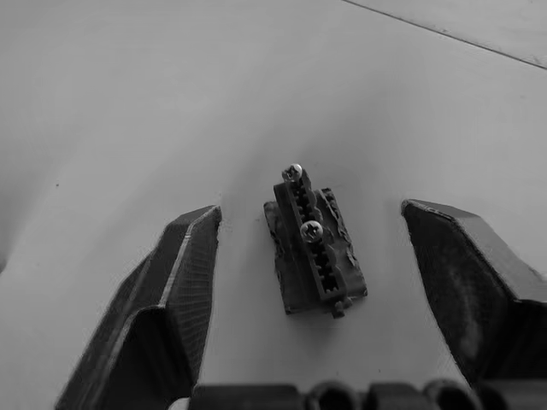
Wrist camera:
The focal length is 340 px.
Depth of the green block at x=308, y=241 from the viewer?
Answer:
9.3 centimetres
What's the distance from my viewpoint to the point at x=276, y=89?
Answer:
14.2 centimetres
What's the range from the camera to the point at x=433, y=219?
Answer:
8.6 centimetres
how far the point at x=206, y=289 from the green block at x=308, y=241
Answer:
3.1 centimetres
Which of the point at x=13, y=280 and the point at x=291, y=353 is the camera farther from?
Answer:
the point at x=13, y=280
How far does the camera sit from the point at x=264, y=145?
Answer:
13.0 centimetres
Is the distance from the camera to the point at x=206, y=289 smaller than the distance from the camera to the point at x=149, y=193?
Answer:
yes
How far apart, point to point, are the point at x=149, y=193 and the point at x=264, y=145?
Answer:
4.7 centimetres
